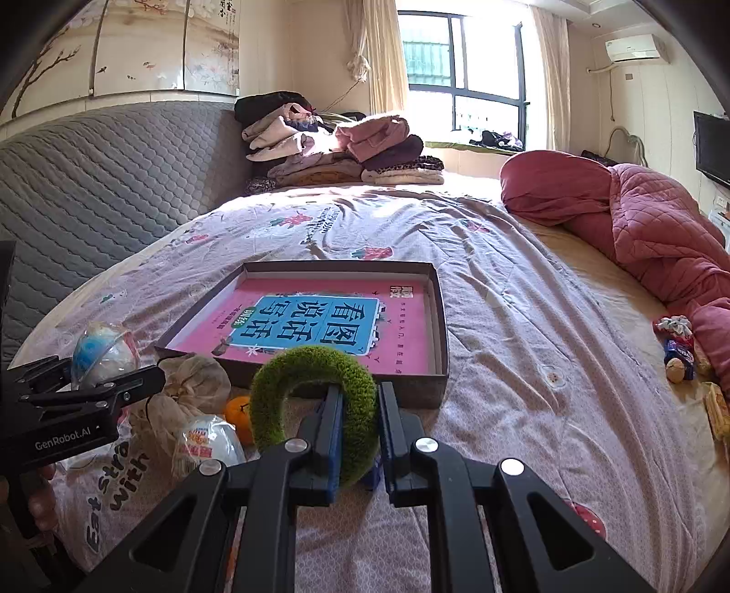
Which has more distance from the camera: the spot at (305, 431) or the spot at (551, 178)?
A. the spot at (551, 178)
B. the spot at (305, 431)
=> A. the spot at (551, 178)
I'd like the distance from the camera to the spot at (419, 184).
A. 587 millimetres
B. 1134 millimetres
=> B. 1134 millimetres
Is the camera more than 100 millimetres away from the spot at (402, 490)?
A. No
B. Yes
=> A. No
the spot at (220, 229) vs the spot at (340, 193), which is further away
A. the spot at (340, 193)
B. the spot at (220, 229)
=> A. the spot at (340, 193)
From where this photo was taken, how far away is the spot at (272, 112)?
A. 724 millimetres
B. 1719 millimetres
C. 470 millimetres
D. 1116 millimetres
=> D. 1116 millimetres
